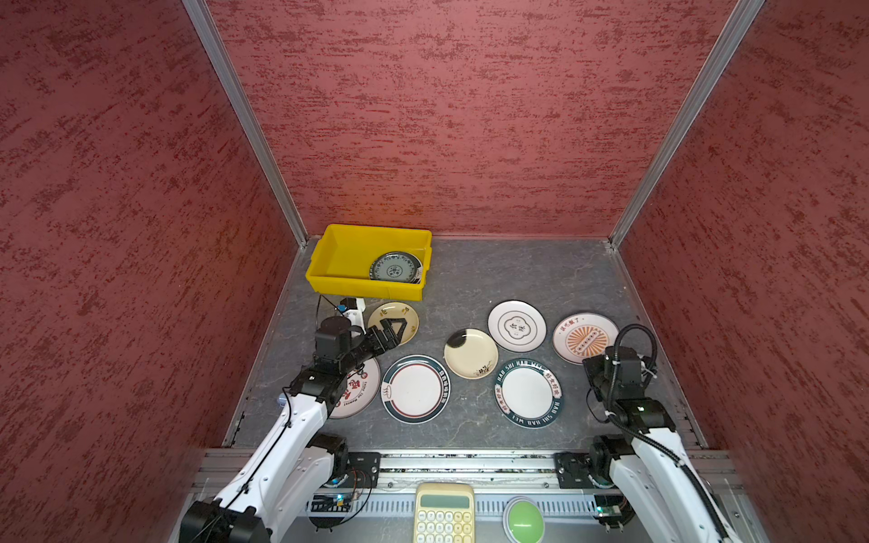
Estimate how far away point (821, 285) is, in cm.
59.2
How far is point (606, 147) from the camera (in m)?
1.004
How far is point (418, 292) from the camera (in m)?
1.024
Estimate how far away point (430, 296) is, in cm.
107.8
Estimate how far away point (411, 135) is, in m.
0.962
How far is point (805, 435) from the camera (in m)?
0.614
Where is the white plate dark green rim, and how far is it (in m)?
(416, 278), 1.097 m
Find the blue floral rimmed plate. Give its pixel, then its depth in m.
(388, 266), 1.138 m
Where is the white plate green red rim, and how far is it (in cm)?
(416, 389), 86.9 cm
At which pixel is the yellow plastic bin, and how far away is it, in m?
(343, 256), 1.183 m
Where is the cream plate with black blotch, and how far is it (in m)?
(469, 354), 0.938 m
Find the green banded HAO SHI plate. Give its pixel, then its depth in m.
(528, 393), 0.874 m
